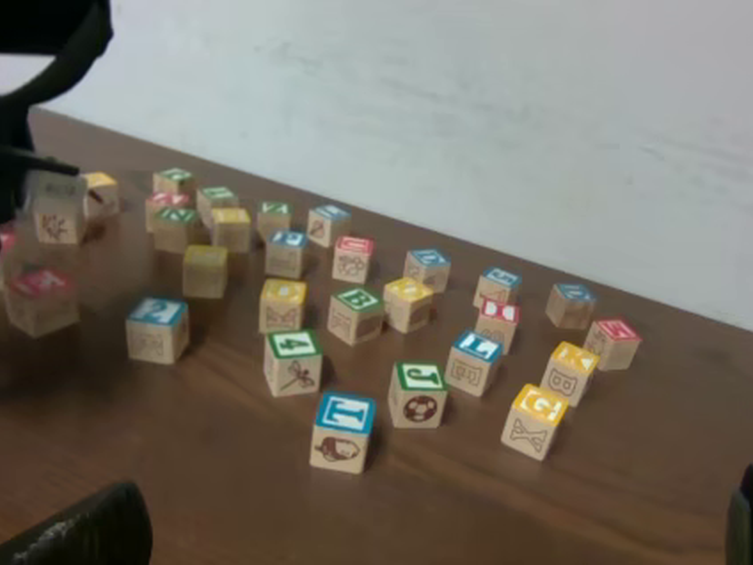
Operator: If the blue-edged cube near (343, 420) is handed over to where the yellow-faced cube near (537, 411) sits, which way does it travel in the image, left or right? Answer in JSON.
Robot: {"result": "right"}
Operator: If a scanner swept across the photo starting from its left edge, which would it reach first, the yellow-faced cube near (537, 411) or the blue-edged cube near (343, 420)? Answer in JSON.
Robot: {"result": "the blue-edged cube"}
